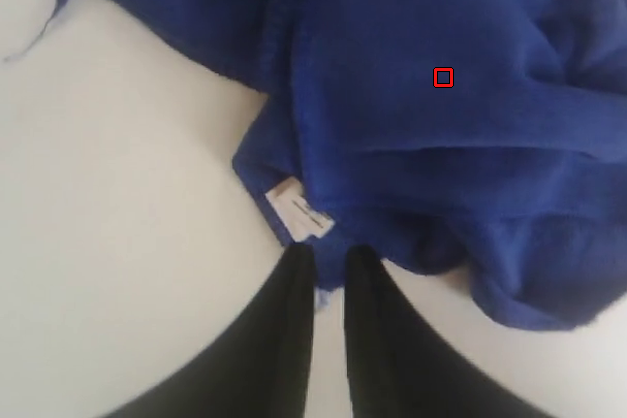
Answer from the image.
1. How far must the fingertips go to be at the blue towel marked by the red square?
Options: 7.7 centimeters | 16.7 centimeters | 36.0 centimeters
7.7 centimeters
